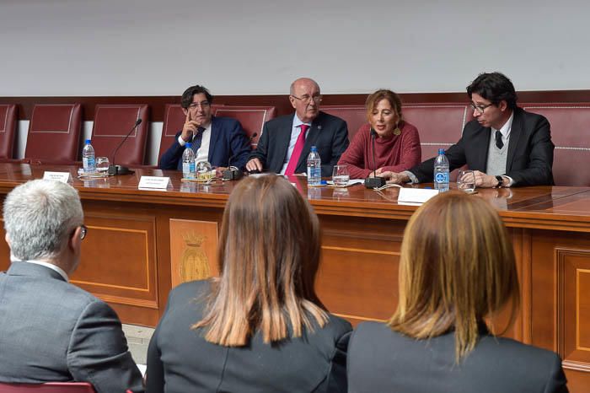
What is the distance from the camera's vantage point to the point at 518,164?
3727 millimetres

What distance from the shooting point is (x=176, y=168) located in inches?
202

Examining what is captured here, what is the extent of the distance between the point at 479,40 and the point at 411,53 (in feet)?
1.51

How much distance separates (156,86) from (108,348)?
4.84 metres

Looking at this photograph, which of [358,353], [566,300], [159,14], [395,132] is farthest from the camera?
[159,14]

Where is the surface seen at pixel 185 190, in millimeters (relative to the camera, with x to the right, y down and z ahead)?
(-491, -28, 3533)

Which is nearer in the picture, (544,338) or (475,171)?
(544,338)

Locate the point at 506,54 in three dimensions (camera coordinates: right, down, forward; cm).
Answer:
(133, -89, 493)

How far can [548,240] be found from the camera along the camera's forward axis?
2.70 metres

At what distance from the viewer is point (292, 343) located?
144 cm

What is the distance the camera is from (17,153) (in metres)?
6.77

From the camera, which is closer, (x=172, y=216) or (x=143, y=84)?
(x=172, y=216)

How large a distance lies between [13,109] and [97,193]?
11.1 ft

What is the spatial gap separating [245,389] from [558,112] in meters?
3.41

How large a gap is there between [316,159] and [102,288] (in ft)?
4.01

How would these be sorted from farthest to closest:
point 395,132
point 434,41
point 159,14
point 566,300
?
point 159,14
point 434,41
point 395,132
point 566,300

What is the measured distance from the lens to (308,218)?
1.53 meters

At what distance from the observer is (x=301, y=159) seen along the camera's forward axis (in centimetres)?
468

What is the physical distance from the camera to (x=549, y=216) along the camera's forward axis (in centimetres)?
264

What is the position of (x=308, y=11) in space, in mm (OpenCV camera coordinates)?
(93, -1312, 5566)

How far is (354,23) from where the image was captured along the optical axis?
5.40 metres

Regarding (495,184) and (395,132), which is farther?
(395,132)

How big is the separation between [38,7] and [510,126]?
14.6 feet
